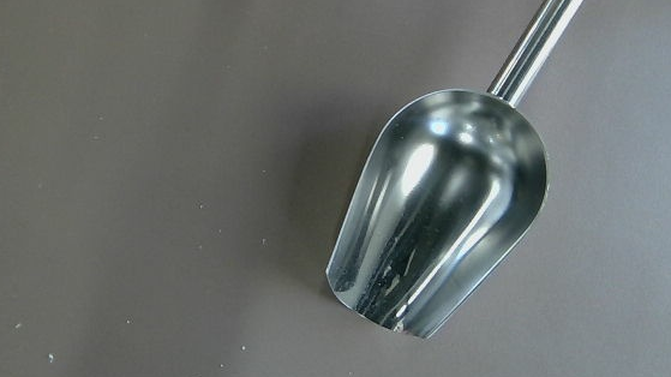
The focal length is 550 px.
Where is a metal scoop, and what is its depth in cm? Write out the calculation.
Position in the image: (451, 190)
Edges: (415, 100), (545, 173)
Size in pixels = √((545 − 415)² + (173 − 100)²) = 149 px
Physical size ≈ 8.0 cm
Distance from the camera = focal length × physical size / size in pixels = 550 × 8.0 / 149 = 29.5 cm
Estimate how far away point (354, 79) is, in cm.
34.6
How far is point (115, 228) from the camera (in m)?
0.333
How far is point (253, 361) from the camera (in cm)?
32.6
